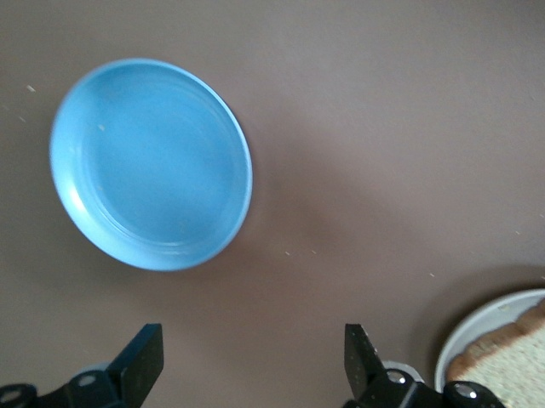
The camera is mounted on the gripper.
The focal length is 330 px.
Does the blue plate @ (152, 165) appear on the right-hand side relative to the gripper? No.
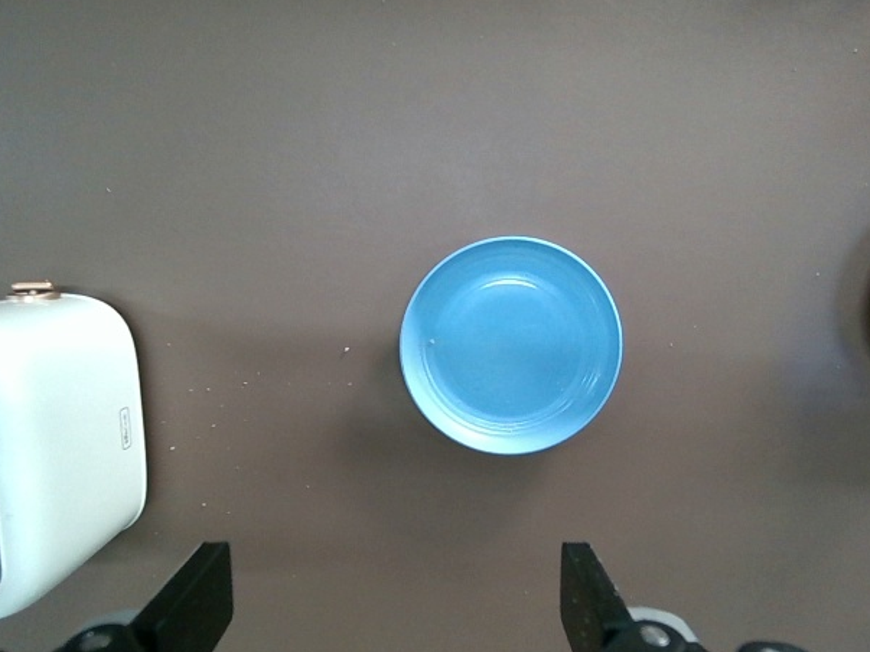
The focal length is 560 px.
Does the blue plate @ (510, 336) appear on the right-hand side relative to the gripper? Yes.
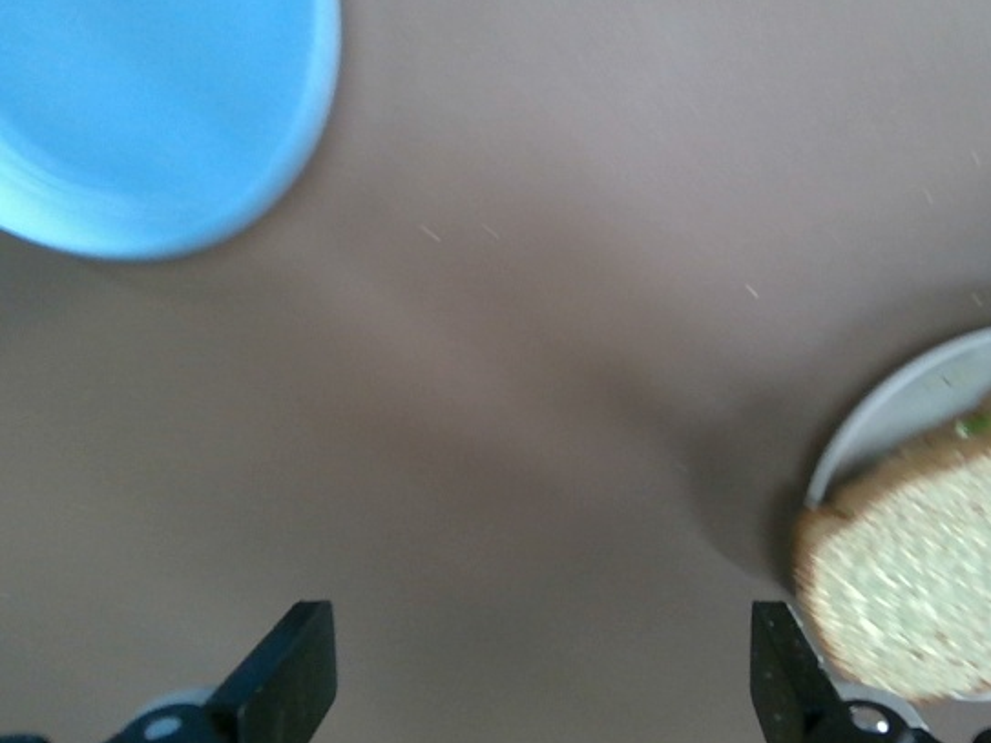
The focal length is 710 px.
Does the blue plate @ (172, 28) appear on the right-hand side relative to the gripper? No.
